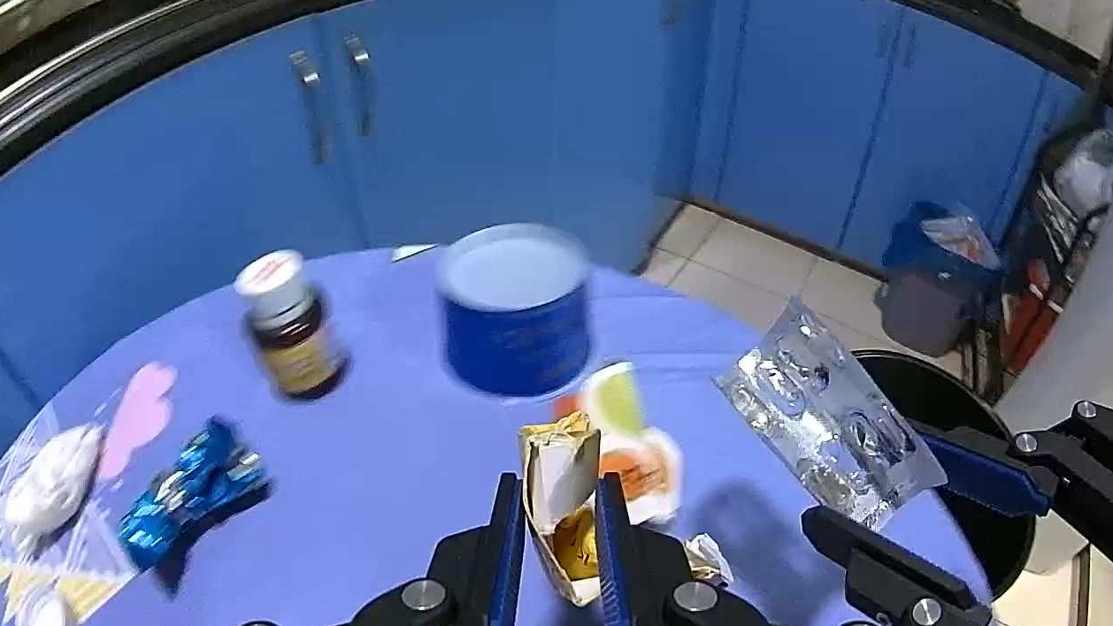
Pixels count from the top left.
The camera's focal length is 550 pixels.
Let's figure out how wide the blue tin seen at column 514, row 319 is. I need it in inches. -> around 2.7 inches
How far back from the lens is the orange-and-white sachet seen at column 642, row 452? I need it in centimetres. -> around 19.8 centimetres
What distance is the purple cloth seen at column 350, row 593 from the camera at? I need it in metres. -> around 0.191 metres
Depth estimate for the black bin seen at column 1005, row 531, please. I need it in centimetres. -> around 30.6 centimetres
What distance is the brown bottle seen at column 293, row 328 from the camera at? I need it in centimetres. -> around 23.2 centimetres
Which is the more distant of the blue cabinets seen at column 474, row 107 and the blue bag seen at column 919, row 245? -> the blue bag
